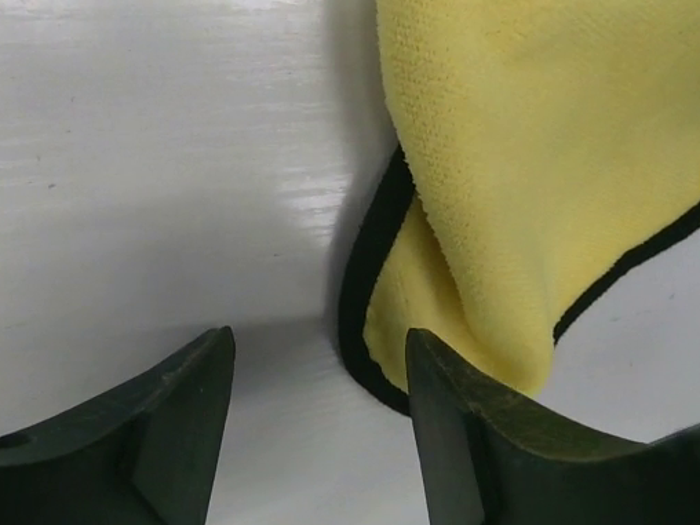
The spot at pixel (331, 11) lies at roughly 5in from the camera.
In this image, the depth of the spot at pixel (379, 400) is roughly 7in.
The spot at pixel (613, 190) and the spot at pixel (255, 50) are 5in apart.
